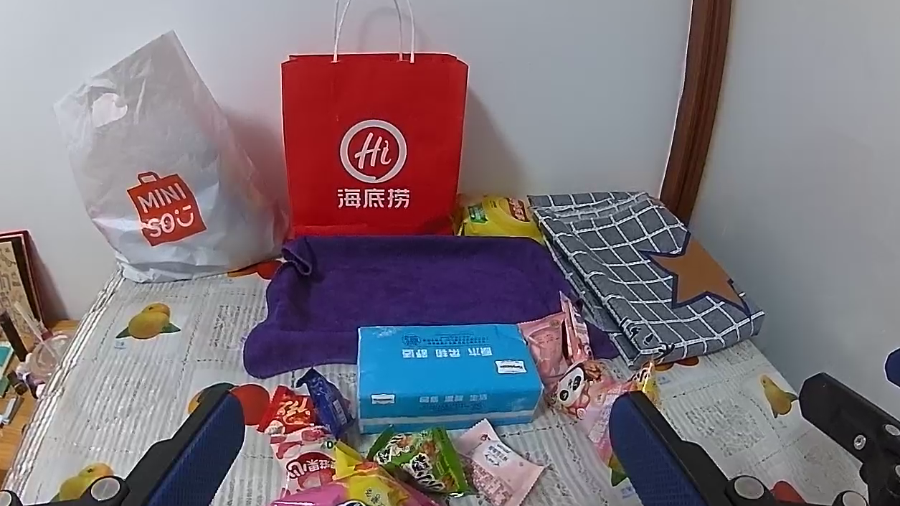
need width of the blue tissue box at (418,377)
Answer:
93 mm
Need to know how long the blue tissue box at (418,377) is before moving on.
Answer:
152 mm
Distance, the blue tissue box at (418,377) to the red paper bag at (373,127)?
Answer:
320 mm
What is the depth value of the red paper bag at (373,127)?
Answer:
526 mm
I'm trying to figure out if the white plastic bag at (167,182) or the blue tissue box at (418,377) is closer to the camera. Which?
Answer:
the blue tissue box
